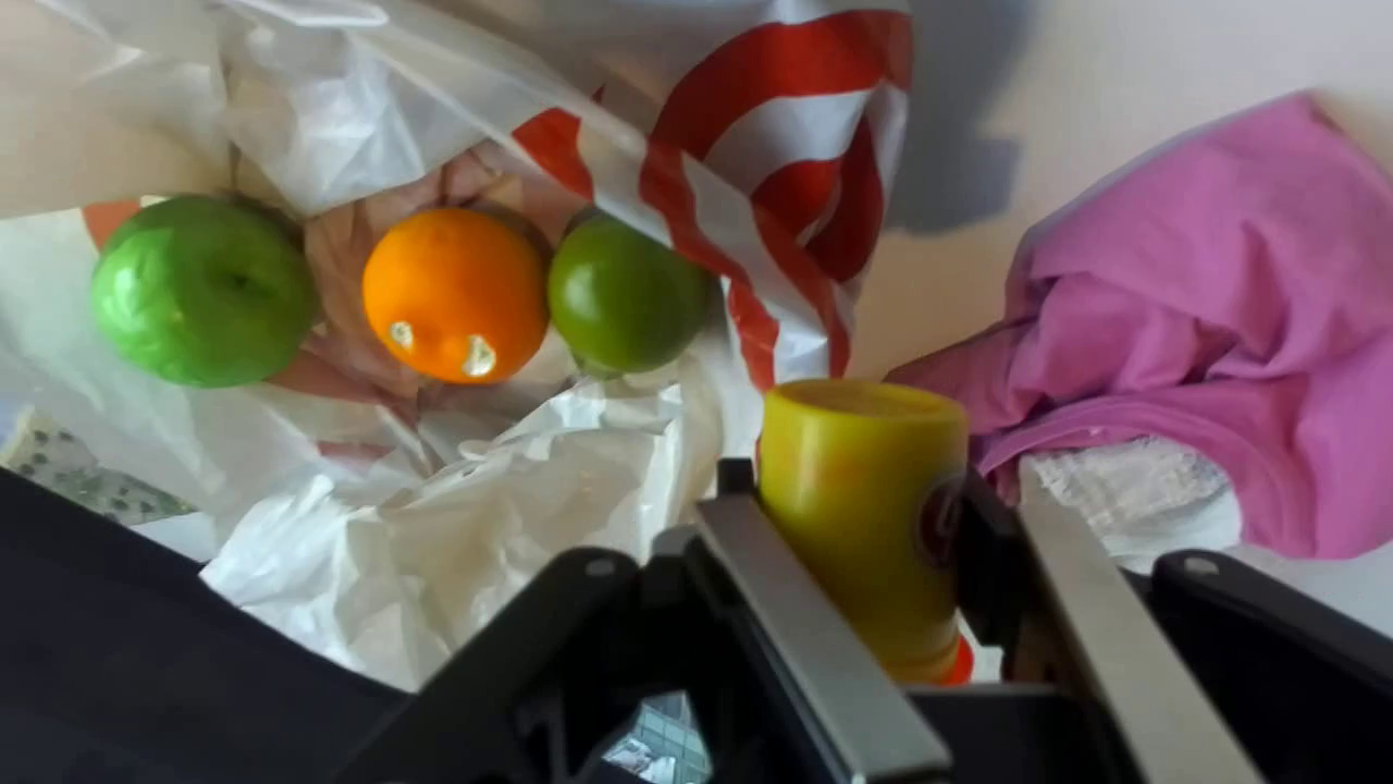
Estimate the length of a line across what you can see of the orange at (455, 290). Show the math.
Actual size: about 7.1 cm
Endpoints: (455, 208), (455, 382)
Size in pixels = 382 - 208 = 174 px
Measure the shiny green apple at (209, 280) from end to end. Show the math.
Actual size: about 7.4 cm
Endpoints: (175, 383), (235, 204)
Size in pixels = sqrt((235 - 175)^2 + (383 - 204)^2) = 189 px
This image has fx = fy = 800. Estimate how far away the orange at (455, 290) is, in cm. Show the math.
Depth = focal length * actual size / size in pixels = 800 * 7.1 / 174 = 32.6 cm
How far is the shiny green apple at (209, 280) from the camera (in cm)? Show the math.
Depth = focal length * actual size / size in pixels = 800 * 7.4 / 189 = 31.3 cm
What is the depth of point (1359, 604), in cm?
43.6
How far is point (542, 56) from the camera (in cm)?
27.0
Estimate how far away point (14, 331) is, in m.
0.314
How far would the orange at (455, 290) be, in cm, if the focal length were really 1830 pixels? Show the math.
Depth = focal length * actual size / size in pixels = 1830 * 7.1 / 174 = 74.7 cm
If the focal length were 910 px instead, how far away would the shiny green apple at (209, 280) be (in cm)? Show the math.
Depth = focal length * actual size / size in pixels = 910 * 7.4 / 189 = 35.6 cm
